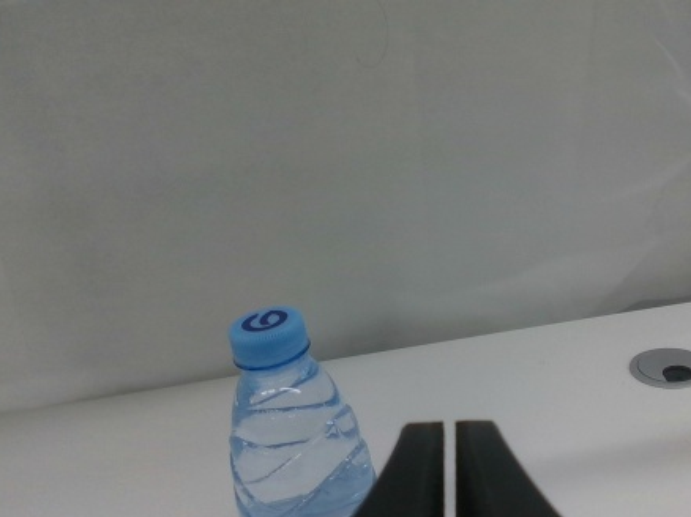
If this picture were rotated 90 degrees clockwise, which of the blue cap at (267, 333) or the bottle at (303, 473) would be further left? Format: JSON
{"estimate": "the bottle"}
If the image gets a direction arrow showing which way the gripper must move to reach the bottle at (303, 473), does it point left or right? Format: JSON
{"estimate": "left"}
